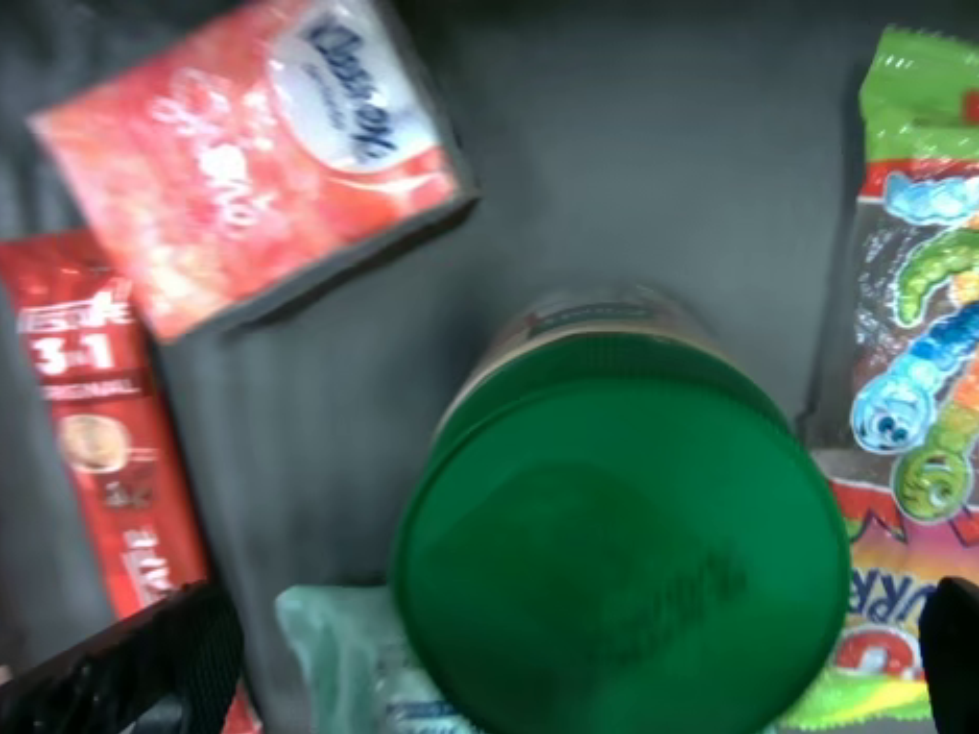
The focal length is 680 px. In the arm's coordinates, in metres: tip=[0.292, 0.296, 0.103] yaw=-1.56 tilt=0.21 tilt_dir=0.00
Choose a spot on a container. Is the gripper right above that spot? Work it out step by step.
Container: pixel (621, 559)
Where the gripper would land: (581, 616)
Gap right in the picture ≈ 0.006 m
Gap up in the picture ≈ 0.009 m
Picture right, in the arm's axes = (cos(yaw), sin(yaw)) = (cos(-1.56), sin(-1.56)) = (0.011, -1.000)
Picture up, in the arm's axes = (-sin(yaw), cos(yaw)) = (1.000, 0.011)
Move = gap right * picture right + gap up * picture up = 0.006 * (0.011, -1.000) + 0.009 * (1.000, 0.011) = (0.009, -0.006) m
Goal = tip + move = (0.292, 0.296) + (0.009, -0.006) = (0.301, 0.290) m
Distance to move = sqrt(0.009^2 + (-0.006)^2) = 0.011 m
Lined up (within 0.02 m)? 0.011 < 0.02, so yes
